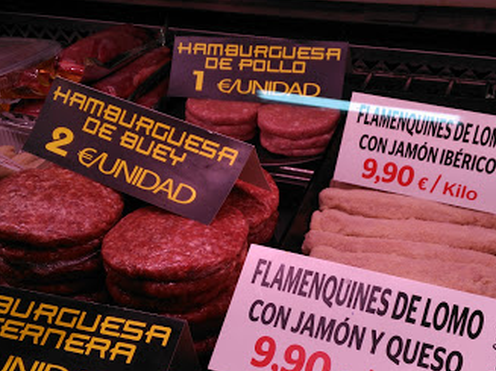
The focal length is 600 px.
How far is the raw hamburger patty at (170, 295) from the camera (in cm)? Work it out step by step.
Endpoints: (108, 293), (232, 295)
Physical size ≈ 9.9 cm
Size in the image = √((232 − 108)² + (295 − 293)²) = 124 px
Depth = focal length × physical size ÷ size in the image = 600 × 9.9 ÷ 124 = 47.9 cm
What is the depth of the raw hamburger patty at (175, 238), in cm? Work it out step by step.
Endpoints: (101, 248), (248, 243)
Physical size ≈ 11.6 cm
Size in the image = √((248 − 101)² + (248 − 243)²) = 147 px
Depth = focal length × physical size ÷ size in the image = 600 × 11.6 ÷ 147 = 47.3 cm
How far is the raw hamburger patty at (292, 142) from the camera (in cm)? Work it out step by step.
Endpoints: (259, 141), (329, 141)
Physical size ≈ 7.5 cm
Size in the image = 329 − 259 = 70 px
Depth = focal length × physical size ÷ size in the image = 600 × 7.5 ÷ 70 = 64.3 cm
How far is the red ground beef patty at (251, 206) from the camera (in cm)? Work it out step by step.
Endpoints: (262, 168), (262, 244)
Physical size ≈ 7.0 cm
Size in the image = 244 − 168 = 76 px
Depth = focal length × physical size ÷ size in the image = 600 × 7.0 ÷ 76 = 55.3 cm
